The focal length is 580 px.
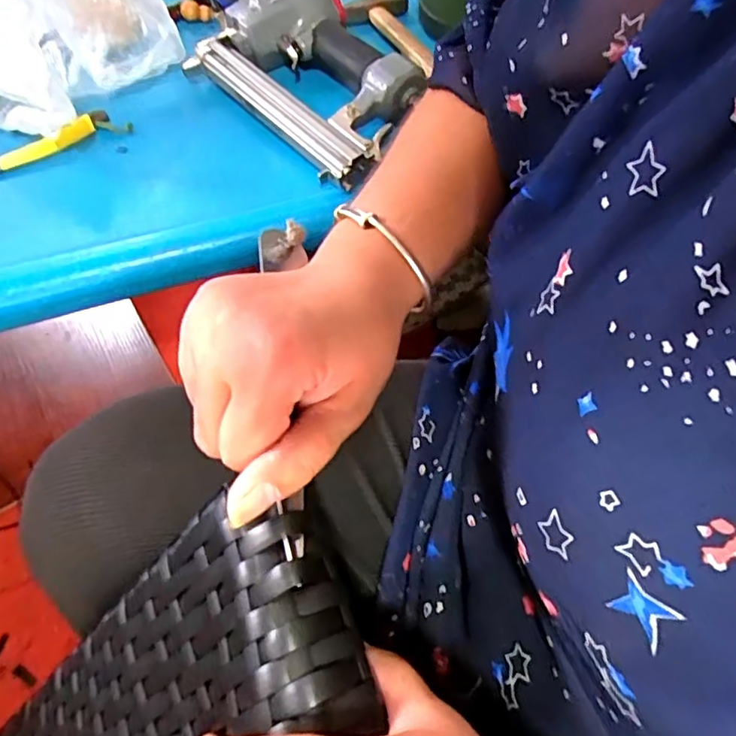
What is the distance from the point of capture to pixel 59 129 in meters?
0.470

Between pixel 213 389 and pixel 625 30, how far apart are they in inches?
8.03

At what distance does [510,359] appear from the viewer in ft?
0.797

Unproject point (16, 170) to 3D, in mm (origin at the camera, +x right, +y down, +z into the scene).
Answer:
(-286, -162, 475)

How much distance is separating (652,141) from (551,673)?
0.214m

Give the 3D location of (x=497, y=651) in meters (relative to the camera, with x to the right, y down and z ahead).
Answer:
(0.061, 0.131, 0.281)

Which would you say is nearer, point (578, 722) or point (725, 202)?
point (725, 202)

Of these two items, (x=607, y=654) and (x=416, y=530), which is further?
(x=416, y=530)

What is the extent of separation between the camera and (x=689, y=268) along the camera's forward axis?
0.163 m

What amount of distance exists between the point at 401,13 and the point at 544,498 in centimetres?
61.6

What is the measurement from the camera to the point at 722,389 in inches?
5.94

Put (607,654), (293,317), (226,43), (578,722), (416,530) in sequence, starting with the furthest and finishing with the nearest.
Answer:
(226,43) > (416,530) > (578,722) > (293,317) > (607,654)

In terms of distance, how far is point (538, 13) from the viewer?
254 millimetres

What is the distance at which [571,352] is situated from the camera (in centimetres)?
20.2

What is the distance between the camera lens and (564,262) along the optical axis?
212 millimetres

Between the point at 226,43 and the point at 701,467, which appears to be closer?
the point at 701,467

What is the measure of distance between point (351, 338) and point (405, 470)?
121 mm

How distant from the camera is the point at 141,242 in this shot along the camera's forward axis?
0.443 meters

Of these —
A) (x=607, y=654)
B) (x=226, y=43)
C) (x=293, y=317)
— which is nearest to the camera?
(x=607, y=654)

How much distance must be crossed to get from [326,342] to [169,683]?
0.164m

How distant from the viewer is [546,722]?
0.253 metres

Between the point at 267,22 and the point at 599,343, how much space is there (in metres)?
0.489

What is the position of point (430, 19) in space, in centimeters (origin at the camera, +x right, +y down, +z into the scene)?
(6.7, -37.7, 59.0)
